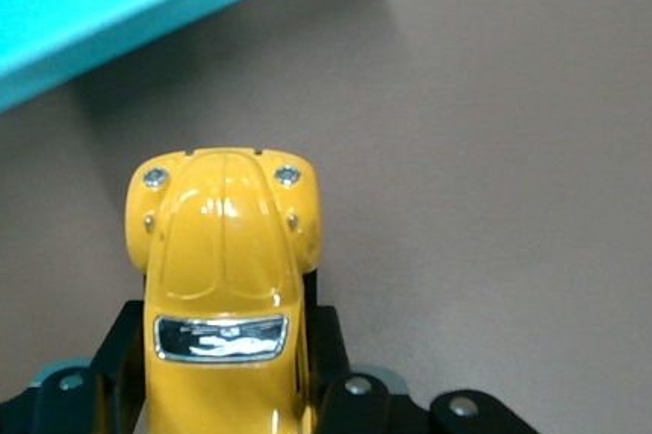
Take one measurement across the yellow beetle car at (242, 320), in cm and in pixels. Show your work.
Real size ≈ 3.7 cm
Edges: (144, 320), (304, 320)
Apparent size = 304 - 144 = 160 px
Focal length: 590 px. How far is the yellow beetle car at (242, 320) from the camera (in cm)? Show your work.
Distance = focal length * real size / apparent size = 590 * 3.7 / 160 = 13.6 cm
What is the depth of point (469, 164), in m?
0.267
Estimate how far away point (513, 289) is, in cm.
27.1
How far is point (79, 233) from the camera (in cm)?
27.1
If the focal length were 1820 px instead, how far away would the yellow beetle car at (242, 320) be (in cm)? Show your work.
Distance = focal length * real size / apparent size = 1820 * 3.7 / 160 = 42.1 cm
